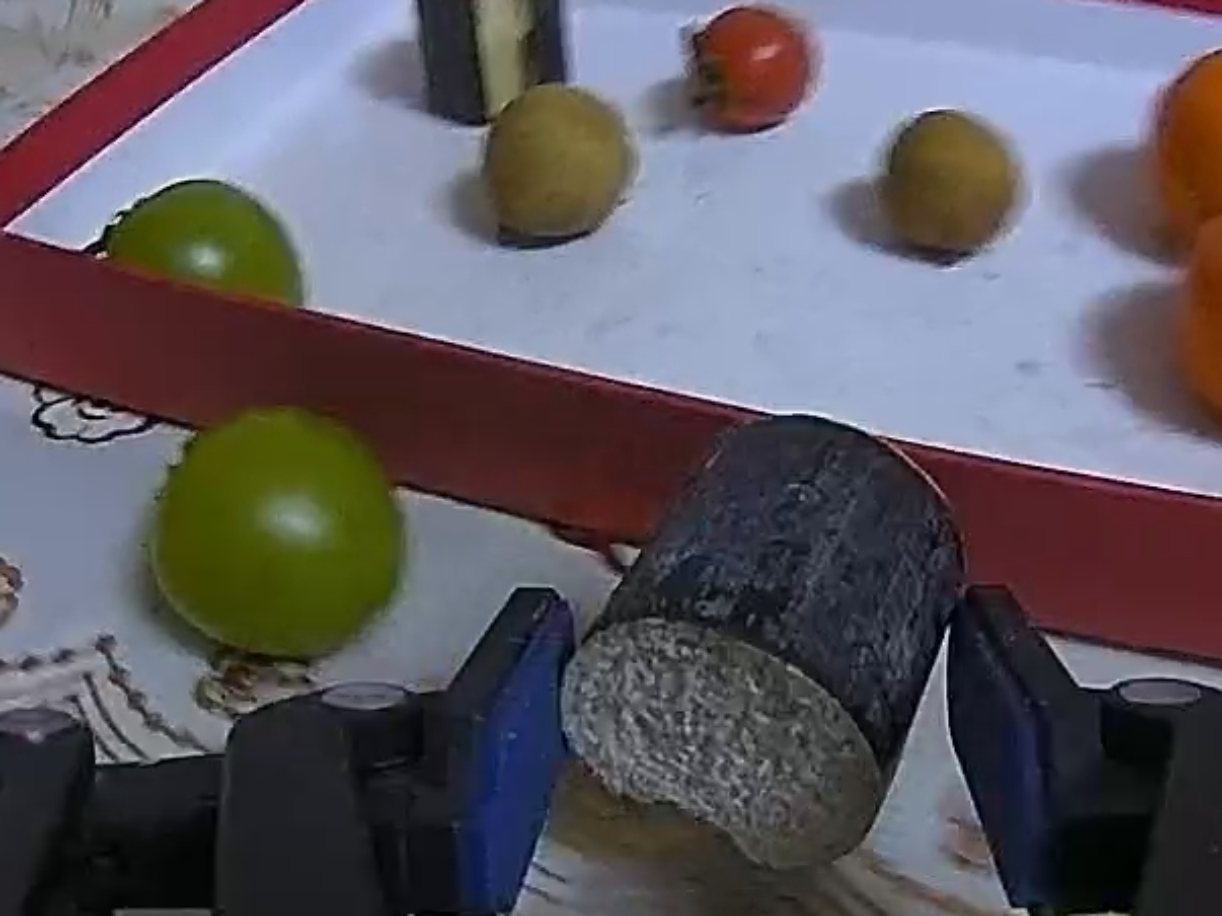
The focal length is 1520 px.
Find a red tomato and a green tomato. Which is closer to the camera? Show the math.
Red tomato: pixel (748, 69), depth ≈ 31.5 cm
Green tomato: pixel (274, 544), depth ≈ 18.9 cm
Compare the depths: 18.9 < 31.5
Closer: green tomato
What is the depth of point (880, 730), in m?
0.124
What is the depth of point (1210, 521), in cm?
18.4
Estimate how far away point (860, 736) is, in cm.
12.2
